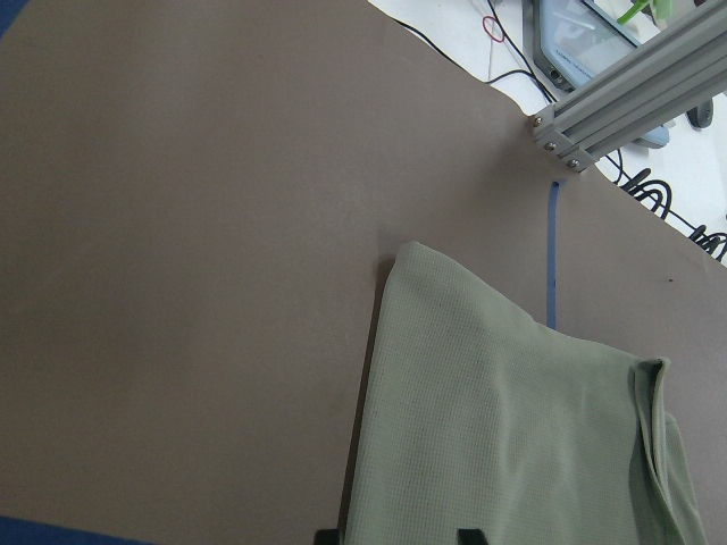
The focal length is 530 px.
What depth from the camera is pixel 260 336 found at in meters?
0.275

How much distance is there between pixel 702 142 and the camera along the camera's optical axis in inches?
40.27

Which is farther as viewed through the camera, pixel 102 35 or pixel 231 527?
pixel 102 35

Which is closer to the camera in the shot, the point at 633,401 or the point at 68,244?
the point at 68,244

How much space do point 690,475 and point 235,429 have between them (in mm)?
410

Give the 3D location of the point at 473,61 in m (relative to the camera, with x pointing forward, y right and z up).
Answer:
(0.672, 0.139, 0.272)

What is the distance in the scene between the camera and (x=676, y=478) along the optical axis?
441 mm

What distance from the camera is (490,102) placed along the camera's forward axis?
0.466 metres

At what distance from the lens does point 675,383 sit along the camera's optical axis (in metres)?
0.491

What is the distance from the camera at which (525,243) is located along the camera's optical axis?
43.0 centimetres

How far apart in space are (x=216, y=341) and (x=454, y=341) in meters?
0.157

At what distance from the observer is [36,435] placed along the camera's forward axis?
8.20 inches

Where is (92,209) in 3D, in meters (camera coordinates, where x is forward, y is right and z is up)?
(0.249, -0.128, 0.031)

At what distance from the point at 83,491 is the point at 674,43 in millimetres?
456

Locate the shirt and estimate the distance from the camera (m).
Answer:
[511,420], 0.356 m

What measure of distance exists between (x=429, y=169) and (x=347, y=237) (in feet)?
0.342

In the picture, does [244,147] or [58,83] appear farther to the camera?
[244,147]

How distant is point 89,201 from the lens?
249 millimetres

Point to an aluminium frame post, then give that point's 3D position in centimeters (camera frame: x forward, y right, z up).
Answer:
(626, 91), at (41.9, 20.8, 14.6)
